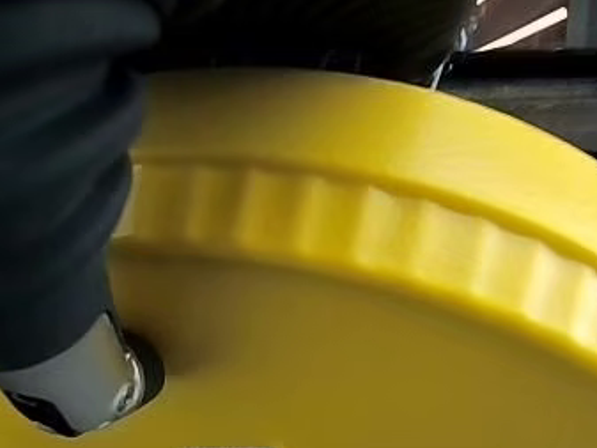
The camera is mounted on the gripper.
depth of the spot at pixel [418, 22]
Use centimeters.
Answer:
Around 9.4 centimeters
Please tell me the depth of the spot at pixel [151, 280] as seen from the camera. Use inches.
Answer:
Around 3.9 inches
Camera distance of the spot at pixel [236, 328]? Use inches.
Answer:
Around 4.2 inches
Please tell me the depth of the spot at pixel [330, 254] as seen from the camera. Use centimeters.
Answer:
Around 8.4 centimeters
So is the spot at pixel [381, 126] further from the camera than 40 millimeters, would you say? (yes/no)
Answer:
Yes
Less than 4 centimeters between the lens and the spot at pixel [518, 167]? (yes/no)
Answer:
No
